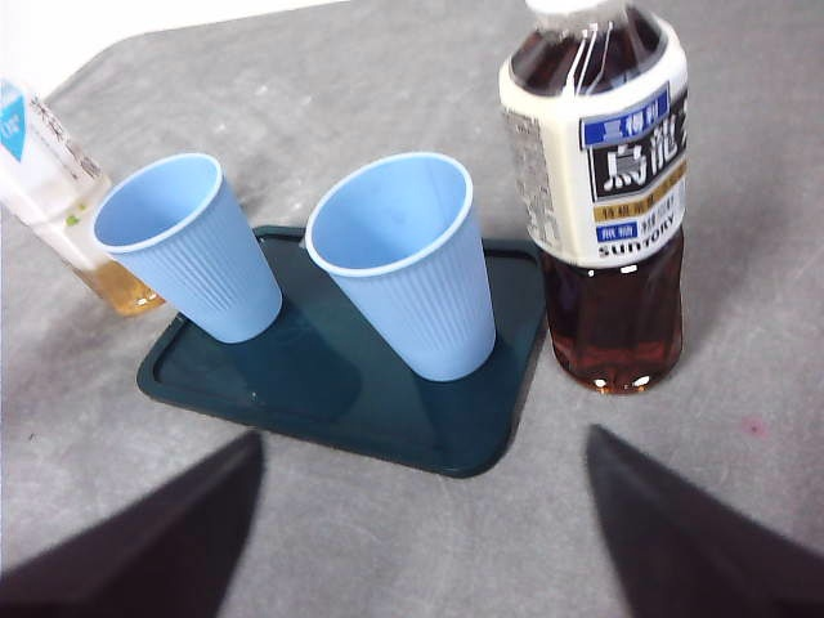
fingertip advance needed to reach the bottle at (594, 86):
8 centimeters
axial distance tip to the tray at (318, 379):
21 centimeters
Wrist camera up/down from the gripper axis toward the bottle at (594, 86):
up
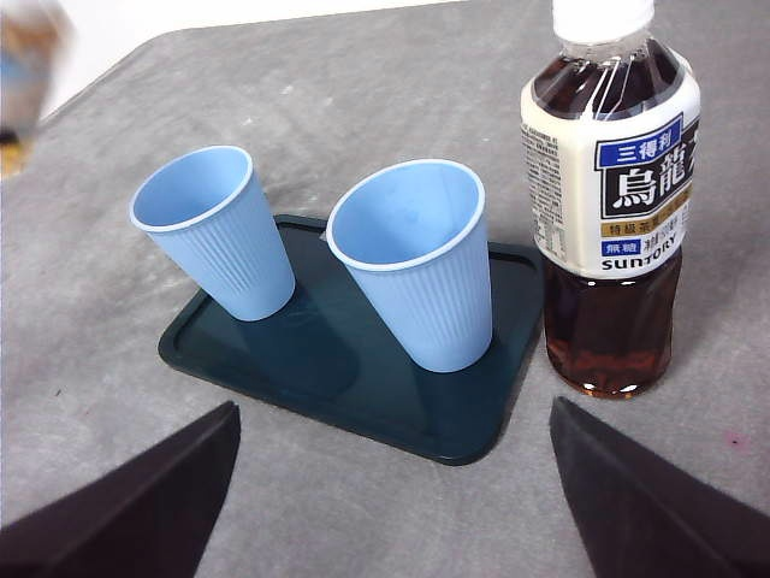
fingertip advance needed to reach the tray at (321, 360):
21 centimeters
axial distance tip to the bottle at (610, 111):
8 centimeters
Wrist camera up/down from the gripper axis toward the bottle at (610, 111):
up
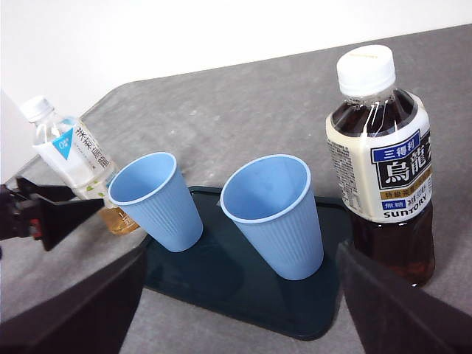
fingertip advance needed to reach the tray at (220, 276):
20 centimeters
axial distance tip to the bottle at (377, 132):
8 centimeters
Wrist camera up/down from the gripper axis toward the bottle at (377, 132):
up
